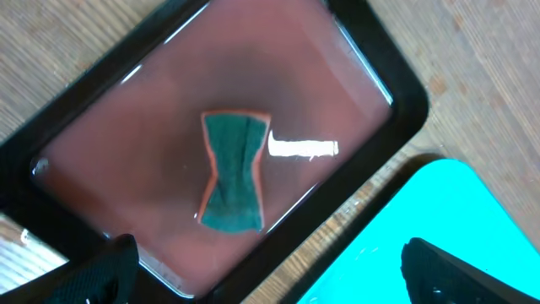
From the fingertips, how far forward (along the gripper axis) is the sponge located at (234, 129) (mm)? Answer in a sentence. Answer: Looking down the gripper's axis, the fingertips are behind the sponge by 112 mm.
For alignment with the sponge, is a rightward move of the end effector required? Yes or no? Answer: No.
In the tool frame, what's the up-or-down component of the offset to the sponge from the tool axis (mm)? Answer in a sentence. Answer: For the arm to point straight at the sponge, its up/down shift in the gripper's own frame is 1 mm up.
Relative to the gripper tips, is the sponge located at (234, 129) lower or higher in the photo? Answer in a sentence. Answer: The sponge located at (234, 129) is higher in the photo.
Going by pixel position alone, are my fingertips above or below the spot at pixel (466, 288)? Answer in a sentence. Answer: The fingertips appear above the spot at pixel (466, 288) in the photo.
